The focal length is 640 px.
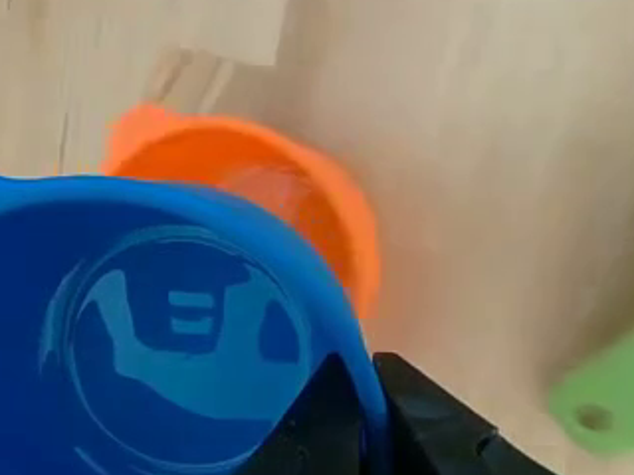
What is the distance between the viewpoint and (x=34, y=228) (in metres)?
0.103

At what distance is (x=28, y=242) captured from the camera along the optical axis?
10.7 centimetres

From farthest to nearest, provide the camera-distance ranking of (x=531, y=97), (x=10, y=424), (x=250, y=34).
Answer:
1. (x=250, y=34)
2. (x=531, y=97)
3. (x=10, y=424)

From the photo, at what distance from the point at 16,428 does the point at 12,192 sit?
53mm

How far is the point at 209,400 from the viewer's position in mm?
129

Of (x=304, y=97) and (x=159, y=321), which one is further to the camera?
(x=304, y=97)

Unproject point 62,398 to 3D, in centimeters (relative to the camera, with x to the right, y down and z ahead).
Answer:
(-5.1, 3.2, 12.6)

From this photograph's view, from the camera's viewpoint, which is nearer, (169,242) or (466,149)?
(169,242)

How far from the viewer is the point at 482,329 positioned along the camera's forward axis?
8.12 inches

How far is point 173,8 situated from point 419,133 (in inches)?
3.72

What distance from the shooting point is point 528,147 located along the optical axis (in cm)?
19.7

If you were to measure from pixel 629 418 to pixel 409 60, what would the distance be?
0.411 ft

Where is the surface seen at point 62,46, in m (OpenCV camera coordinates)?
(-0.093, -0.069, 0.236)

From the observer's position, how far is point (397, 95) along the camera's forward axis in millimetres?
206

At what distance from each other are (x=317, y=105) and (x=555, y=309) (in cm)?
9.9

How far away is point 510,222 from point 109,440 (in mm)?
133

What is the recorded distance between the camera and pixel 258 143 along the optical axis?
184 mm

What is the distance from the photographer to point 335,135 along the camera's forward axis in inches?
8.37

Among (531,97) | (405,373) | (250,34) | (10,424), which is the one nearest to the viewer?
(405,373)

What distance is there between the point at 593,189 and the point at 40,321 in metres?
0.155

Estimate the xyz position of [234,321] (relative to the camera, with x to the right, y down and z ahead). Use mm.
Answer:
(-16, 17, 127)

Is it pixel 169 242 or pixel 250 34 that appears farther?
pixel 250 34

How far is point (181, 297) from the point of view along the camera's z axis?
12.7 cm
